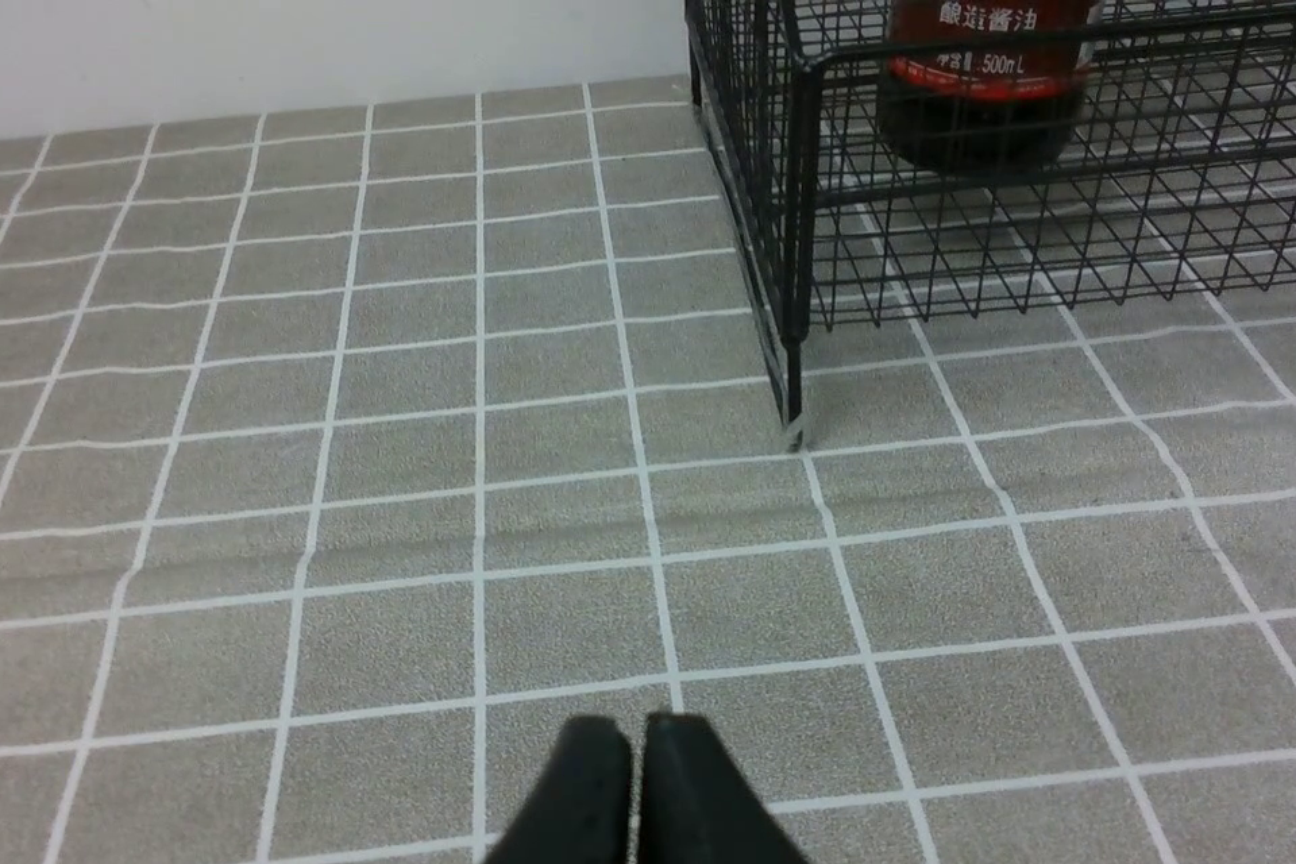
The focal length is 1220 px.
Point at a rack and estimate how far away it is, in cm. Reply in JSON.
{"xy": [1153, 211], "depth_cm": 42.7}
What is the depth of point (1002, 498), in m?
0.334
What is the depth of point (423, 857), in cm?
26.4
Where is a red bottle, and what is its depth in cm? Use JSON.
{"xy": [979, 105], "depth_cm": 37.2}
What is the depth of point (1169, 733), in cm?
27.5
